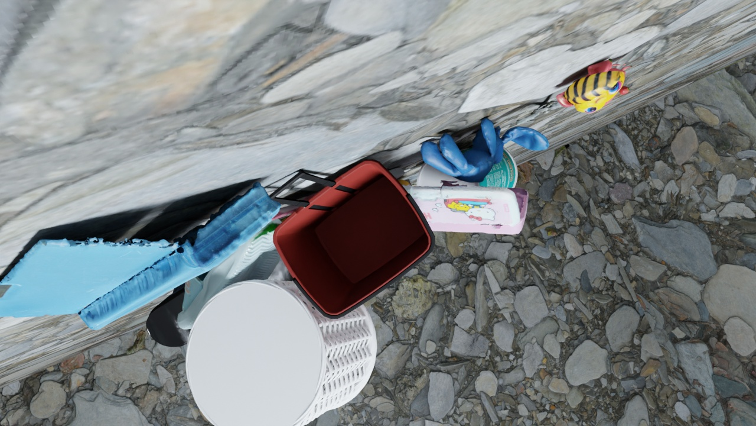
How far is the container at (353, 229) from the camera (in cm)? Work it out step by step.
Endpoints: (298, 170), (384, 287)
Actual size ≈ 14.7 cm
Apparent size = sqrt((384 - 298)^2 + (287 - 170)^2) = 145 px
Focal length ≈ 540 px
Depth = focal length * actual size / apparent size = 540 * 14.7 / 145 = 54.7 cm
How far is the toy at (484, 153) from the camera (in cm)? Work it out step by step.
Endpoints: (435, 169), (536, 130)
Actual size ≈ 12.8 cm
Apparent size = sqrt((536 - 435)^2 + (169 - 130)^2) = 108 px
Depth = focal length * actual size / apparent size = 540 * 12.8 / 108 = 64.0 cm
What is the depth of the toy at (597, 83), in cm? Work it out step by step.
Endpoints: (561, 106), (629, 66)
Actual size ≈ 8.9 cm
Apparent size = sqrt((629 - 561)^2 + (106 - 66)^2) = 79 px
Depth = focal length * actual size / apparent size = 540 * 8.9 / 79 = 60.8 cm
